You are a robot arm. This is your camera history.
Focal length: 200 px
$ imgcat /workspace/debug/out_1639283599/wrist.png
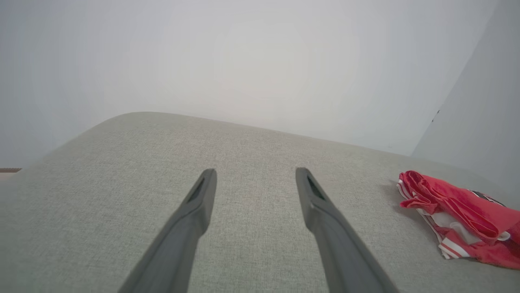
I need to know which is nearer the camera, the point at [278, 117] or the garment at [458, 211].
Closer: the garment at [458, 211]

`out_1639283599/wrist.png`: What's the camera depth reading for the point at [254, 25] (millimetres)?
It's about 567 millimetres away.

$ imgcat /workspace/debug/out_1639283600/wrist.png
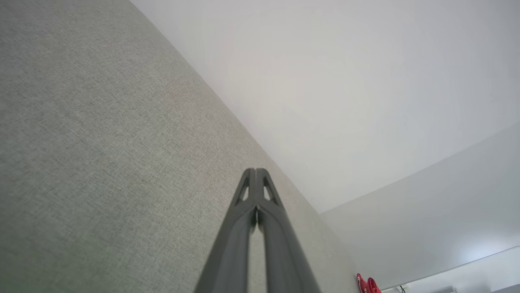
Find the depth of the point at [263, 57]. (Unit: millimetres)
It's roughly 563 millimetres from the lens.

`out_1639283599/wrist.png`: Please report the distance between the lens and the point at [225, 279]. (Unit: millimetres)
Roughly 196 millimetres.

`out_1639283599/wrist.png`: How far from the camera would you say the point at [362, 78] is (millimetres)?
Maybe 647 millimetres.

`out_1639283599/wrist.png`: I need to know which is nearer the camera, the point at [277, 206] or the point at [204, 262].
It's the point at [204, 262].

